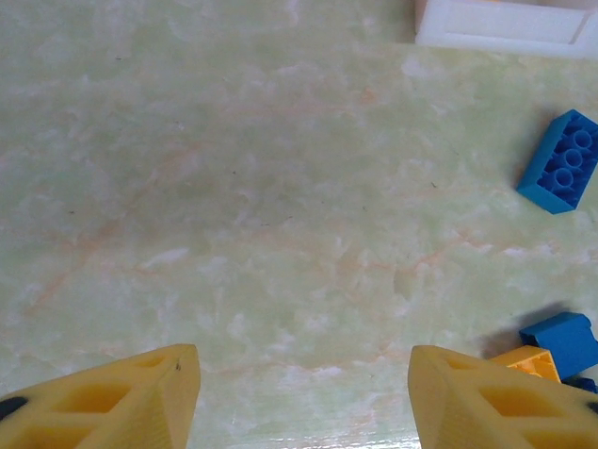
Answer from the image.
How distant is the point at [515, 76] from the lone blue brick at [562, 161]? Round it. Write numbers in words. Eight centimetres.
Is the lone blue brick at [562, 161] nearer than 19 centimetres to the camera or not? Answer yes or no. No.
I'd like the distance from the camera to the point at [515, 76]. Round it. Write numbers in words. Twenty-eight centimetres.
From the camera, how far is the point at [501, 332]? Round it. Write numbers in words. Twenty-five centimetres.
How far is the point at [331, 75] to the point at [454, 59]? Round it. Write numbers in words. Ten centimetres.
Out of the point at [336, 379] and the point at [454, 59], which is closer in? The point at [336, 379].
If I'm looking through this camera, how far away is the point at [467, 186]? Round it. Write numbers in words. Twenty-six centimetres.
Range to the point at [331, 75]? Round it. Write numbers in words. Twenty-six centimetres.
